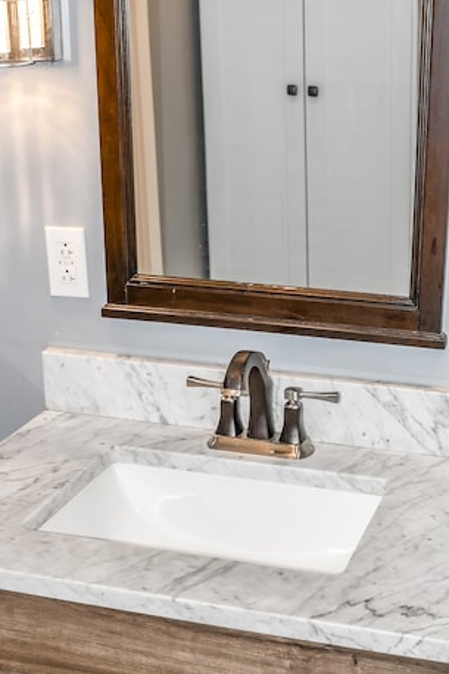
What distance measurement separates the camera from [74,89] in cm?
193

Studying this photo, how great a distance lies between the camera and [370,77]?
5.75 feet

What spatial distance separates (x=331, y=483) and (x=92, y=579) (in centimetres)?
45

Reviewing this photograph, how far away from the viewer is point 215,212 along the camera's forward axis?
188cm

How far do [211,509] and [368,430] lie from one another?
29 cm

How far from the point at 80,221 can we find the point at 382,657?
93 centimetres

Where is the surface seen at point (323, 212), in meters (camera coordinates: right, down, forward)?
(0.15, -0.19, 1.83)

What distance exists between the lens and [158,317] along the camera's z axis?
6.45ft

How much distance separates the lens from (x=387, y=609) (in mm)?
1407

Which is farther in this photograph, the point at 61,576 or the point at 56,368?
the point at 56,368

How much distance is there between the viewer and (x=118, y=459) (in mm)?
1908

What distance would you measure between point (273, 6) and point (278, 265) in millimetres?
380

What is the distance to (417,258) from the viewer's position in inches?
71.0

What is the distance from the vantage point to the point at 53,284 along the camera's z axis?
6.70 feet

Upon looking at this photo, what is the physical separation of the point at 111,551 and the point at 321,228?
60 cm

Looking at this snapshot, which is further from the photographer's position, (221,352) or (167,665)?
(221,352)

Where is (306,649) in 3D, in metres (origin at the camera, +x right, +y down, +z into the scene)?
(0.10, 0.39, 1.43)

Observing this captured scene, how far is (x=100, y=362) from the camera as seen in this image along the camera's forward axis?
2027 millimetres

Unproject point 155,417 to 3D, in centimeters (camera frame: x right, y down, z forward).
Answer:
(-12, 14, 202)

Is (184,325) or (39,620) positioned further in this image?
(184,325)

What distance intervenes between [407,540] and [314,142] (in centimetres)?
62
